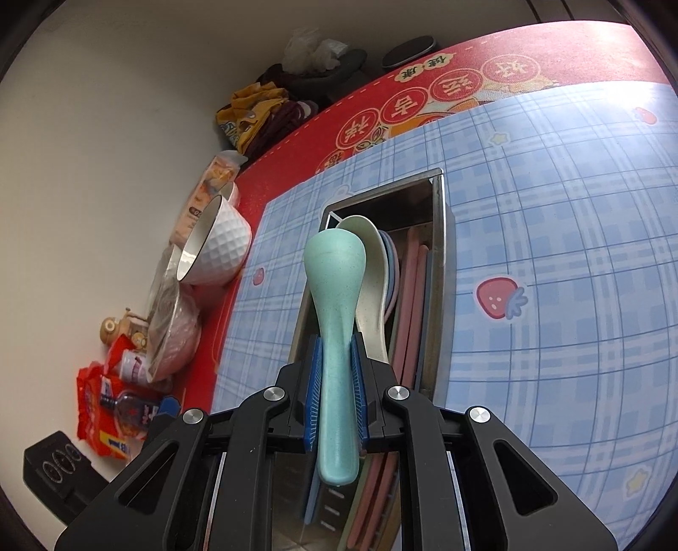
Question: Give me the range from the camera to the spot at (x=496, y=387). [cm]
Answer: 11 centimetres

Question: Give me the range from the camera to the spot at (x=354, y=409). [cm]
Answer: 9 centimetres

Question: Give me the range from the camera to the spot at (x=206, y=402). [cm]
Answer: 30 centimetres

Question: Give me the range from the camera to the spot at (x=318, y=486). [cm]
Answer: 14 centimetres

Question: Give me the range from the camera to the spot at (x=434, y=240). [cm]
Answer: 12 centimetres

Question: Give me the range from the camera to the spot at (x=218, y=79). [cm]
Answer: 74 centimetres

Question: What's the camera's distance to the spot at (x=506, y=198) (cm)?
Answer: 14 centimetres

